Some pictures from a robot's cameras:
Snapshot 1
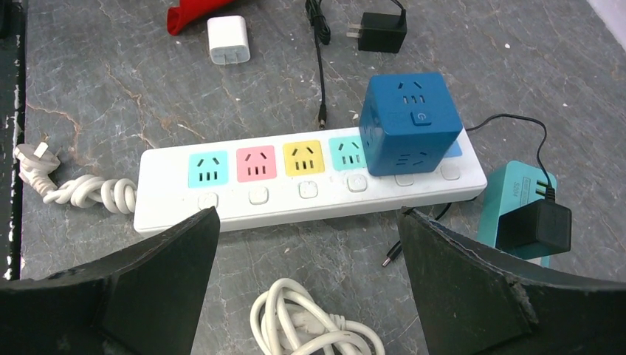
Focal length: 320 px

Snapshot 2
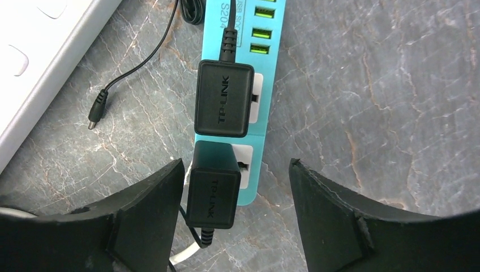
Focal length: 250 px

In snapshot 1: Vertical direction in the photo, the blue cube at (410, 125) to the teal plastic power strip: down.
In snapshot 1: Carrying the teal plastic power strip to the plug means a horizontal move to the left in the frame.
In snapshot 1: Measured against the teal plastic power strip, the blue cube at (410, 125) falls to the left in the image.
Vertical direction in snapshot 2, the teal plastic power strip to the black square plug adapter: down.
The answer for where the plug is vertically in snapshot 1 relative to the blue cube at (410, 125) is up.
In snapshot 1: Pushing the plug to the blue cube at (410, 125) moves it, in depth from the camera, closer
